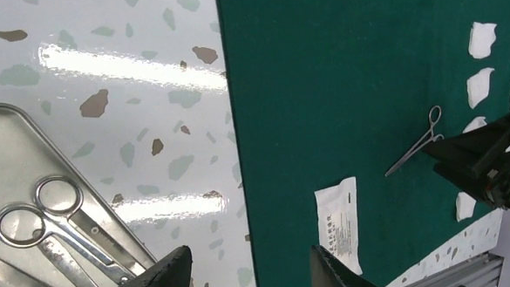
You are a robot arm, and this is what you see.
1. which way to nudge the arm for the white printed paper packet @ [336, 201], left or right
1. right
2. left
1. right
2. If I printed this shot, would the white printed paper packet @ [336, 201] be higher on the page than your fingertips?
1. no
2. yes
2. yes
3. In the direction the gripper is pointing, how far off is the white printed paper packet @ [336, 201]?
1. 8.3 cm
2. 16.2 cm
2. 16.2 cm
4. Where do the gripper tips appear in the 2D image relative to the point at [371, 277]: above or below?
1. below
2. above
2. above
